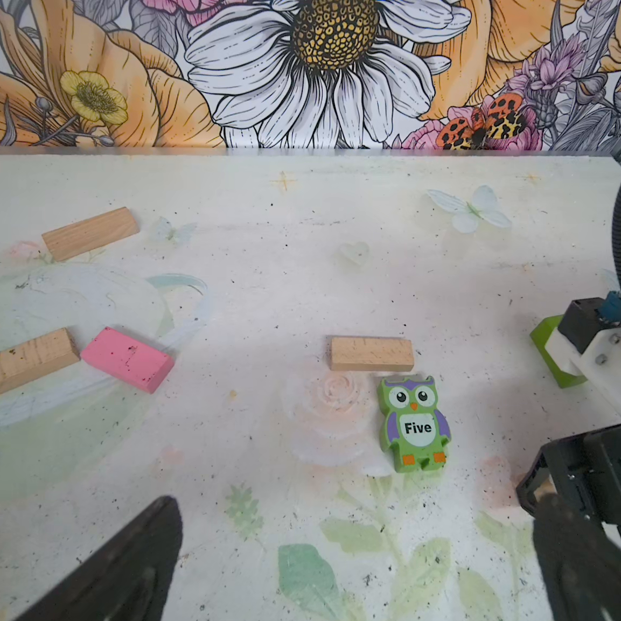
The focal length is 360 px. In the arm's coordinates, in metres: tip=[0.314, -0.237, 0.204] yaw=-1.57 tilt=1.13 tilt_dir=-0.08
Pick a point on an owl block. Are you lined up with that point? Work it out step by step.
Owl block: pixel (414, 426)
Going straight down, the gripper lands at: (308, 577)
Gap right in the image ≈ 0.077 m
Gap up in the image ≈ 0.093 m
Image right, in the arm's axes = (cos(yaw), sin(yaw)) = (cos(-1.57), sin(-1.57)) = (0.001, -1.000)
Image up, in the arm's axes = (-sin(yaw), cos(yaw)) = (1.000, 0.001)
Move = gap right * image right + gap up * image up = 0.077 * (0.001, -1.000) + 0.093 * (1.000, 0.001) = (0.093, -0.077) m
New position = tip + move = (0.314, -0.237) + (0.093, -0.077) = (0.407, -0.314) m
Length of the move = sqrt(0.093^2 + (-0.077)^2) = 0.121 m
Lined up (within 0.02 m)? 0.121 >= 0.02, so no
